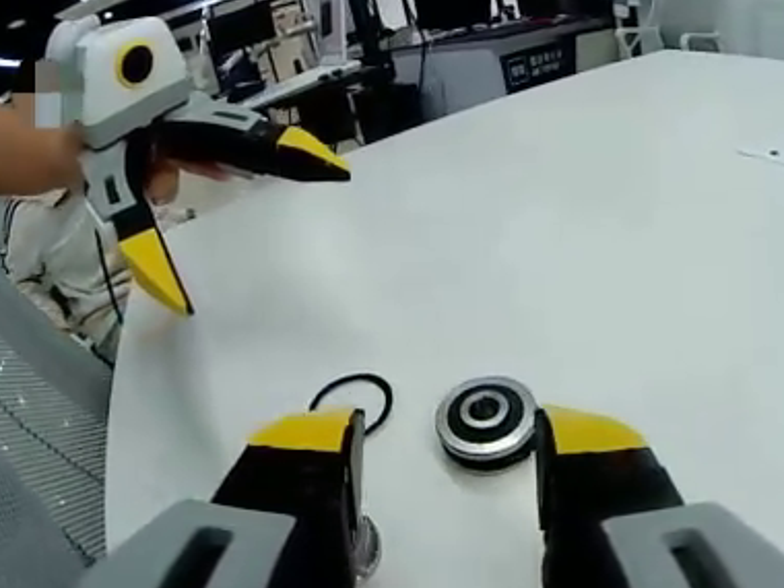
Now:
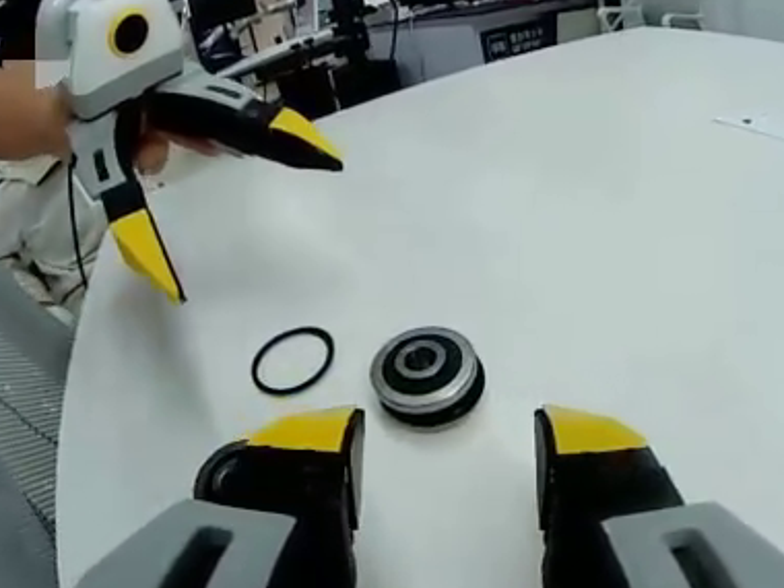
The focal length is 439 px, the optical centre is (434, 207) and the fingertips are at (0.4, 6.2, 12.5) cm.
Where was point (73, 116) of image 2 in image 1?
[84, 146]
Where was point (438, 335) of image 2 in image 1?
[495, 385]
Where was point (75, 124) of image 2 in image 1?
[86, 154]
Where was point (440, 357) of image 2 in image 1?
[503, 409]
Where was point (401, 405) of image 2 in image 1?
[461, 451]
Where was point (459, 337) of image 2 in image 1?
[516, 386]
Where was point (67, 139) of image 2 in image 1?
[79, 167]
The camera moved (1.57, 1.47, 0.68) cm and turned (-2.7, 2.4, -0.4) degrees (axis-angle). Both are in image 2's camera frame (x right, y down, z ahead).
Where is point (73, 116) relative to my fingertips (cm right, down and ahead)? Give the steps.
Same point in image 1: (84, 146)
Lens distortion: too large to triangulate
Estimated depth ≈ 18.5 cm
Right of the camera ≈ -20.8 cm
Down from the camera ≈ -5.3 cm
Offset = (right, down, depth) - fingertips = (-20.8, -5.3, 18.5) - (0.4, 6.2, 12.5) = (-21.2, -11.5, 6.0) cm
Between the fingers? no
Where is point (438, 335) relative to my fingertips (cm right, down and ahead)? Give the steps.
Same point in image 1: (495, 385)
Lens distortion: too large to triangulate
Estimated depth ≈ 17.2 cm
Right of the camera = (x - centre x) * depth / focal length = (438 - 434) * 17.2 / 439 = 0.2 cm
Down from the camera = (y - centre y) * depth / focal length = (335 - 207) * 17.2 / 439 = 5.0 cm
Offset = (right, down, depth) - fingertips = (0.2, 5.0, 17.2) - (0.4, 6.2, 12.5) = (-0.2, -1.2, 4.7) cm
Between the fingers? no
